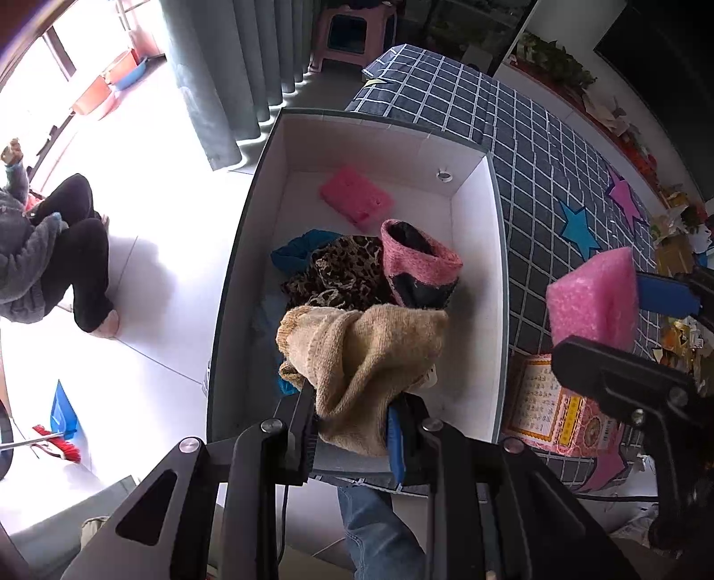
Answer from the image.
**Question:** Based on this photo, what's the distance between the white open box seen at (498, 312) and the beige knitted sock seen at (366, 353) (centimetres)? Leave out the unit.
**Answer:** 14.6

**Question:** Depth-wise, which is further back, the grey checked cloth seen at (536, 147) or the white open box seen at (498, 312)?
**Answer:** grey checked cloth

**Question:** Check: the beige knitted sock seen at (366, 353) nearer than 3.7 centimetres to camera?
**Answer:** no

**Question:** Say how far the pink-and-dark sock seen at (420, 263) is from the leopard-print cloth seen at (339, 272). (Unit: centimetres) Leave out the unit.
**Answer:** 5.7

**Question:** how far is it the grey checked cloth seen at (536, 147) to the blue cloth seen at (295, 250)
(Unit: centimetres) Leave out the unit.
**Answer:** 46.7

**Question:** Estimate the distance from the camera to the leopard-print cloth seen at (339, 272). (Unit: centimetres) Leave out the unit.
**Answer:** 19.3

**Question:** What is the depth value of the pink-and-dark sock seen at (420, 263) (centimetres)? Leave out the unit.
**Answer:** 18.3

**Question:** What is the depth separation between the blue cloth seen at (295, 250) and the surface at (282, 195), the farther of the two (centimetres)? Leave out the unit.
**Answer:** 3.6

